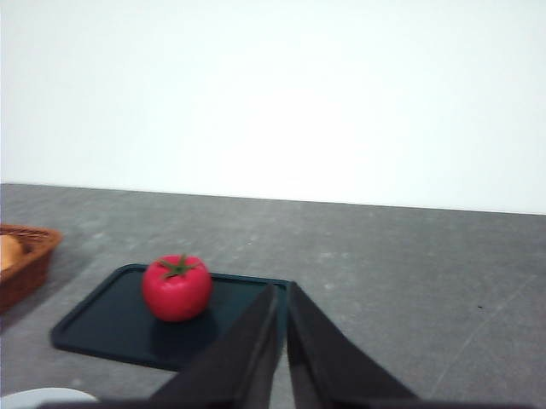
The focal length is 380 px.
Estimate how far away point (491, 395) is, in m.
0.360
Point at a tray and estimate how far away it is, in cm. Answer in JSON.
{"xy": [103, 327], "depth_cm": 45.5}
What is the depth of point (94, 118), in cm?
81.9
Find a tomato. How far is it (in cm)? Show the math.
Location: (177, 287)
Edge pixels: (142, 288), (212, 288)
Size in pixels = 212 - 142 = 70 px
True size ≈ 7.9 cm
Distance = focal length · true size / size in pixels = 380 · 7.9 / 70 = 42.9 cm
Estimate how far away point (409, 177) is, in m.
0.729
